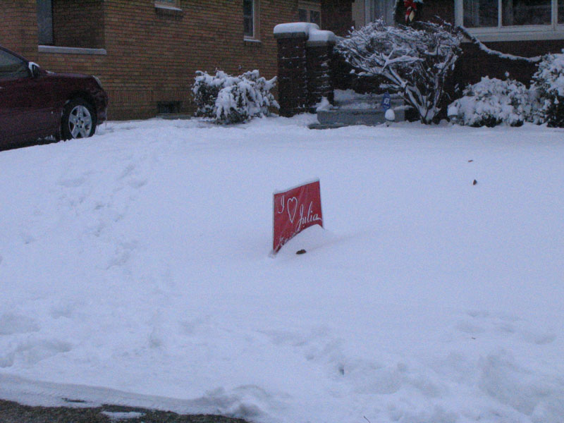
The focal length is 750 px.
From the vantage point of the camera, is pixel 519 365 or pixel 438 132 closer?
pixel 519 365

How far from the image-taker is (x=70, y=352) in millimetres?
3910

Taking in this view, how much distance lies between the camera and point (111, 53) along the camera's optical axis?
1571 centimetres

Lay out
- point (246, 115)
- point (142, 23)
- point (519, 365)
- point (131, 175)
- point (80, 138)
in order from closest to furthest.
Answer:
point (519, 365) < point (131, 175) < point (80, 138) < point (246, 115) < point (142, 23)

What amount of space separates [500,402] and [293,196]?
263 centimetres

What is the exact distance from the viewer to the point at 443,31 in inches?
473

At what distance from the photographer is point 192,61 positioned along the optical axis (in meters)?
18.0

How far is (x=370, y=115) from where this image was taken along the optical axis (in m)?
12.9

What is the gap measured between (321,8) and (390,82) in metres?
7.14

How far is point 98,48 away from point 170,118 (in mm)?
2047

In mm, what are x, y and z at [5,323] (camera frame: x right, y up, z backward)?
(-1597, -647, -4316)

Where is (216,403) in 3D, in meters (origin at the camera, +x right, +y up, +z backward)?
(-0.29, -0.85, -3.32)

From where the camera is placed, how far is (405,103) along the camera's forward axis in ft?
44.1

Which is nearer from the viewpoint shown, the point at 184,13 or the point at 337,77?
the point at 337,77

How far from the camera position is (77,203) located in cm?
715

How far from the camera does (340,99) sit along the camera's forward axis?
46.9ft

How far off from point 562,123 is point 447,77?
2420mm

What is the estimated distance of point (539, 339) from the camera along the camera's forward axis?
12.2 feet

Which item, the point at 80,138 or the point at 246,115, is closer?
the point at 80,138

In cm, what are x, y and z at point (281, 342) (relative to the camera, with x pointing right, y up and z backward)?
(0, -69, -389)

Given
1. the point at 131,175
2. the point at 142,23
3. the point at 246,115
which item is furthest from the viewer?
the point at 142,23

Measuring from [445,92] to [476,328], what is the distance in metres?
9.38

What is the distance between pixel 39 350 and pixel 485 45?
36.9 feet
